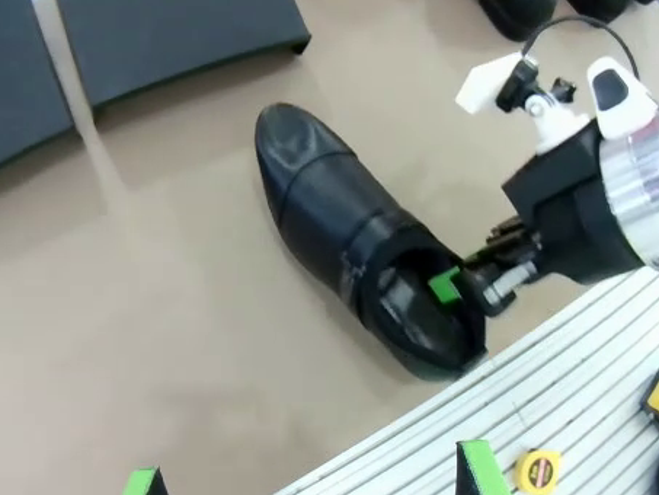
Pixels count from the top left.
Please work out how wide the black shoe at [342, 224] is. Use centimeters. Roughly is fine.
9 centimeters
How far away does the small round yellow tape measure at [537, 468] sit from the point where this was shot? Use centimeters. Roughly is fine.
62 centimeters
